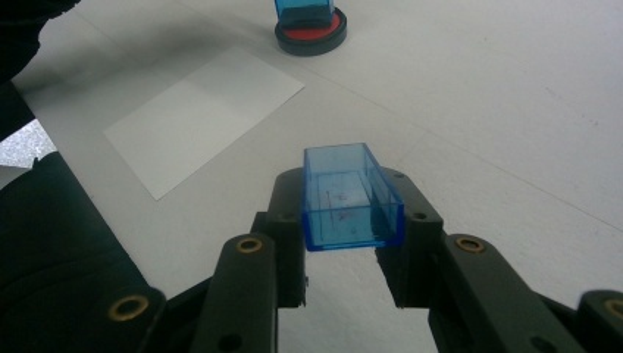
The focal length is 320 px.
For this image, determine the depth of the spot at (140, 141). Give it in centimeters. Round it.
26 cm
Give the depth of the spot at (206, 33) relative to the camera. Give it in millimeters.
341 mm
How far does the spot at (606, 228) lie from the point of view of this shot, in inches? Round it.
7 in
